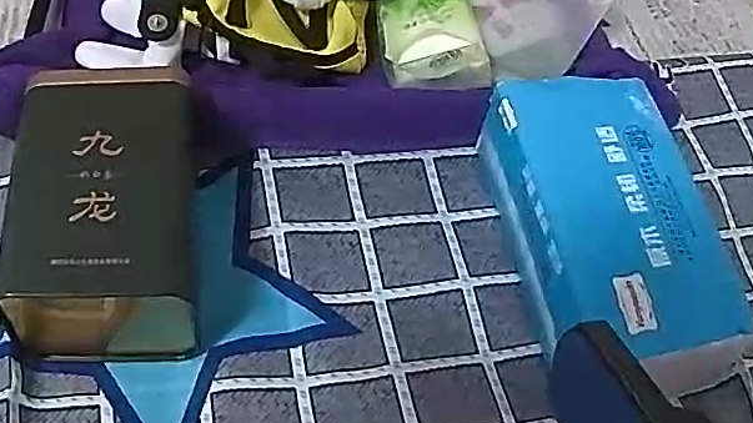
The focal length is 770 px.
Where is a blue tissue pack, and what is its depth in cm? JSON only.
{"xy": [612, 220], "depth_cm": 31.0}
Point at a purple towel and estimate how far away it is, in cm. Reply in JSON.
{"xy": [344, 114], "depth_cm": 38.7}
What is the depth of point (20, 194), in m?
0.308
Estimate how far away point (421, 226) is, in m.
0.376
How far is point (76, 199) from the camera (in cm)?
30.5
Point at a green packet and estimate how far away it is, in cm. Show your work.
Position in the image: (431, 33)
Opposite edges: (382, 43), (478, 27)
Size in pixels = sqrt((478 - 382)^2 + (43 - 27)^2) = 97 px
Real size: about 5.5 cm
Depth = focal length * real size / size in pixels = 770 * 5.5 / 97 = 43.7 cm
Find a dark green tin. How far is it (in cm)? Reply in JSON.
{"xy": [100, 220], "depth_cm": 30.0}
